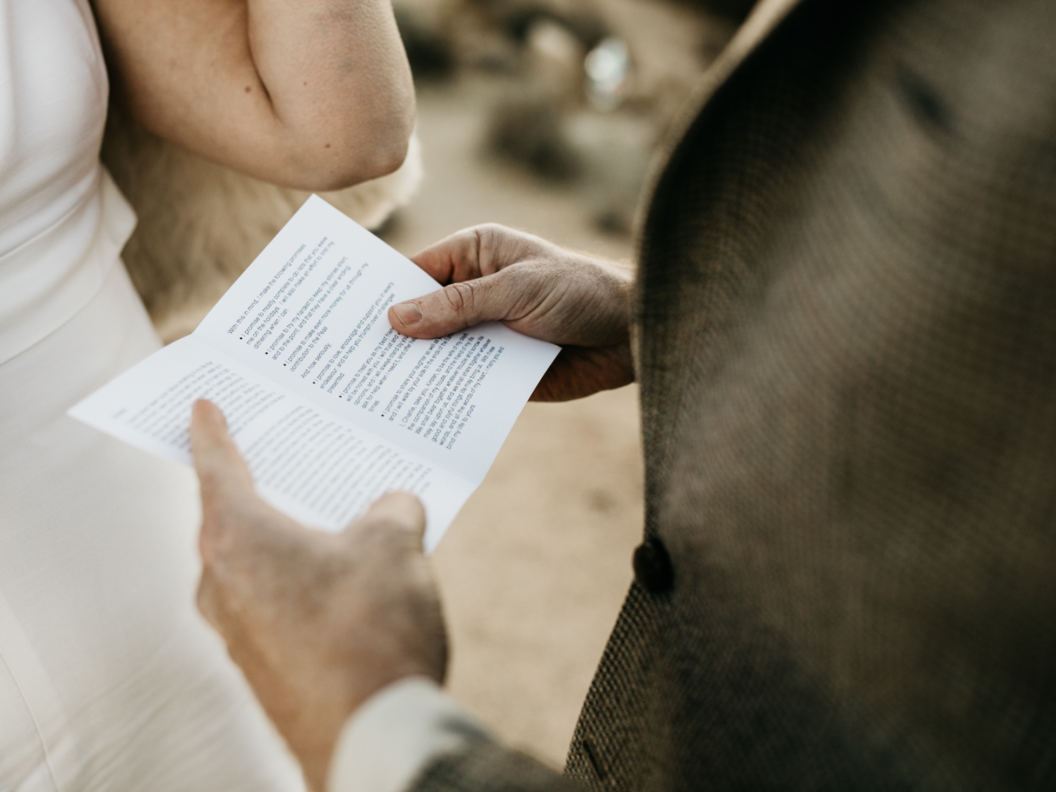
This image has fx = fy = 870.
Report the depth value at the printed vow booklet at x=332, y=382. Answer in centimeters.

39.6 cm

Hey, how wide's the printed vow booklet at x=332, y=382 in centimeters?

13.9 cm

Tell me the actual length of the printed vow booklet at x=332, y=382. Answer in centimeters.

20.0 cm

